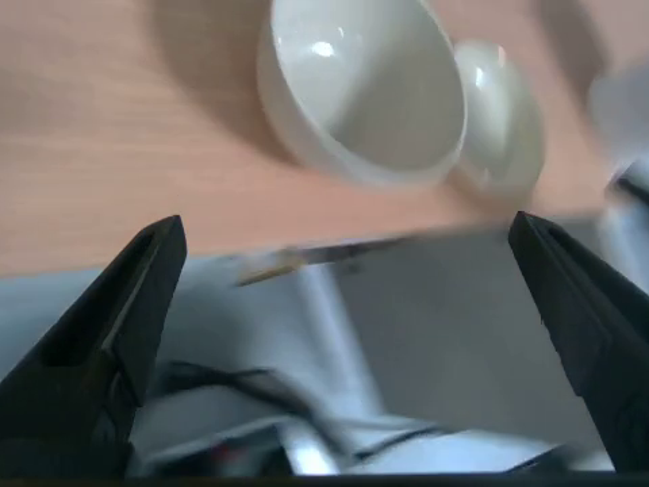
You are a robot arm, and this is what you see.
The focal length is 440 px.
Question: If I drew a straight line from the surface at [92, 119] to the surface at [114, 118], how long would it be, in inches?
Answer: 0.4 inches

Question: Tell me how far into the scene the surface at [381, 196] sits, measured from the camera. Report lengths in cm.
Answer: 32.5 centimetres

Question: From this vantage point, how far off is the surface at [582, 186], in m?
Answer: 0.517 metres

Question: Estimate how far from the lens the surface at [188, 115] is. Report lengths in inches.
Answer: 10.1 inches

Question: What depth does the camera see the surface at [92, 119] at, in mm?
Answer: 225 millimetres

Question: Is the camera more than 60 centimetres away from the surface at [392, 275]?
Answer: yes

